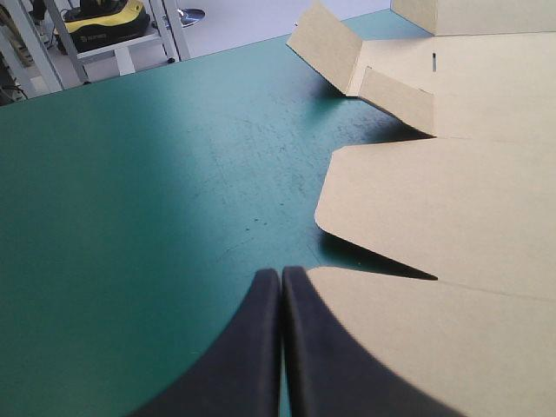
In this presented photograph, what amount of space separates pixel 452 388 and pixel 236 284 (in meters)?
0.161

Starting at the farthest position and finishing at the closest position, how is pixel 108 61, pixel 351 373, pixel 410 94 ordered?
pixel 108 61, pixel 410 94, pixel 351 373

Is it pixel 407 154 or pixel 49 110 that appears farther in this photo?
pixel 49 110

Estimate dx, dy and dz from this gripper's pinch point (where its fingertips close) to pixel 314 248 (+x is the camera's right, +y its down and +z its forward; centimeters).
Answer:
(3.1, 1.9, 23.2)

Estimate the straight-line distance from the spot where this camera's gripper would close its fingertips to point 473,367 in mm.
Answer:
197

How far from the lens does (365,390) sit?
6.3 centimetres

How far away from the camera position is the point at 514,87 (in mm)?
508

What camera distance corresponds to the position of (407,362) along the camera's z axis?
0.875 feet

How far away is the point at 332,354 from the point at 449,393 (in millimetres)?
216

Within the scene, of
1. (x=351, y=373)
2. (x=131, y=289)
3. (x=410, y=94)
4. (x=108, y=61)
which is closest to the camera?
(x=351, y=373)

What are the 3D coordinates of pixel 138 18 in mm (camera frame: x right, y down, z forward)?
(-773, -960, 2463)

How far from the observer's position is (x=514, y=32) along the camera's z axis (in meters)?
0.634

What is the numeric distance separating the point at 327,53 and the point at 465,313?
384 mm

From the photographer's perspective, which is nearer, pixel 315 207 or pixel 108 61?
pixel 315 207

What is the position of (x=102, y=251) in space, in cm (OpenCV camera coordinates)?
(-15.2, 5.7, 38.3)

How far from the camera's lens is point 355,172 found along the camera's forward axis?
1.384 feet

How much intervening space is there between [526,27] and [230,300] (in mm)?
601

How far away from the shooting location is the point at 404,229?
0.355 m

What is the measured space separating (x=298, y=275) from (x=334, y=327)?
0.026 m

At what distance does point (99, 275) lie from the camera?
0.361 meters

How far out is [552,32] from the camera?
615 mm

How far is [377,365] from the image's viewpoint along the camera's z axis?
0.072 metres

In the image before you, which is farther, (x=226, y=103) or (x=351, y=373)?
(x=226, y=103)

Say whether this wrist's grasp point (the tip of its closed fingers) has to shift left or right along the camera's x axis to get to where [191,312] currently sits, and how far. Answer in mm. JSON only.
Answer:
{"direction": "left", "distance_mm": 63}

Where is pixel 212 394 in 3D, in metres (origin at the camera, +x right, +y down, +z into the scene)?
(-0.009, 0.031, 0.064)

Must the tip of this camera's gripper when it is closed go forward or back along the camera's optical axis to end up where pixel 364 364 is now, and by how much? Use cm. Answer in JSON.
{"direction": "back", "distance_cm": 4.8}
